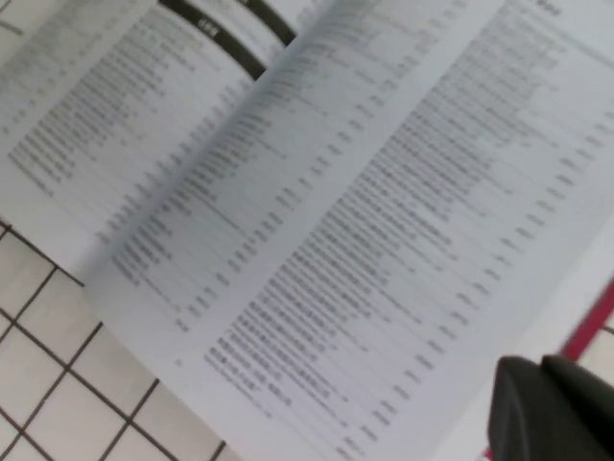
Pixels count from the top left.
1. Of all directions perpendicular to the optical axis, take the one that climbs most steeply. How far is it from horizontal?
24 degrees
